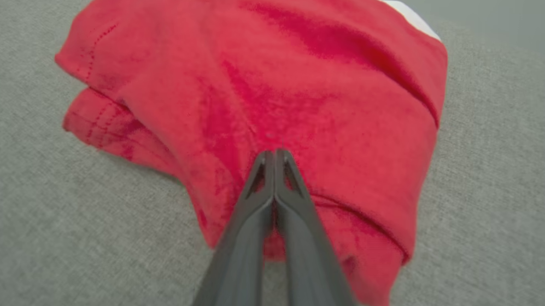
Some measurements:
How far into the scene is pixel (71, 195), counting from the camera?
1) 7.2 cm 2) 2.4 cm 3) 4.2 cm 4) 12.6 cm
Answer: 4)
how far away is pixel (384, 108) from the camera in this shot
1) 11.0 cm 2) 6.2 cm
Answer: 1)
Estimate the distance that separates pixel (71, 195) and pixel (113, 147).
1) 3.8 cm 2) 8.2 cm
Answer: 1)
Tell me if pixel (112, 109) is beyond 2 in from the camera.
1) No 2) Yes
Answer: 2)
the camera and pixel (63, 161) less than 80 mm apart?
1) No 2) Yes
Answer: 1)
